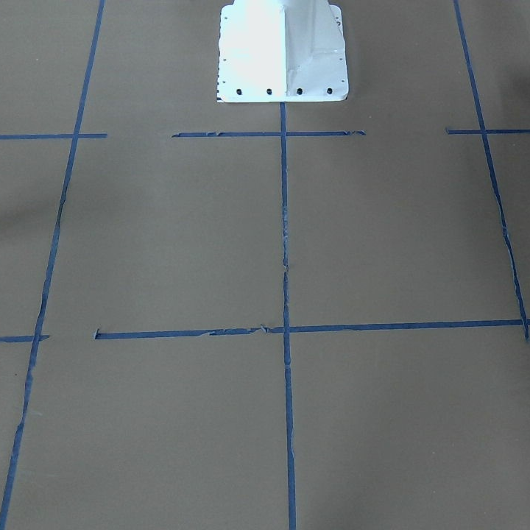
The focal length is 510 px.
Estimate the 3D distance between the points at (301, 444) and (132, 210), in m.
0.505
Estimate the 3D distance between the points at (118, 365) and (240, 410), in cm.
20.8
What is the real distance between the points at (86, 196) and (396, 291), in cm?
58.1
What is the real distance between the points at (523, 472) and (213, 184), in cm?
70.7
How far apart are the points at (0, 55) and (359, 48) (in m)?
0.750
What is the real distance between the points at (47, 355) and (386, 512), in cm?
57.2
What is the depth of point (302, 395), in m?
0.791
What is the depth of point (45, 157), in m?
0.956
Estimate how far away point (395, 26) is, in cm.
113.0
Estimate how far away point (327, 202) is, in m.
0.935
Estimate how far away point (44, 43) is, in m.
1.069
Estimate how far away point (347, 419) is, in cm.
78.5
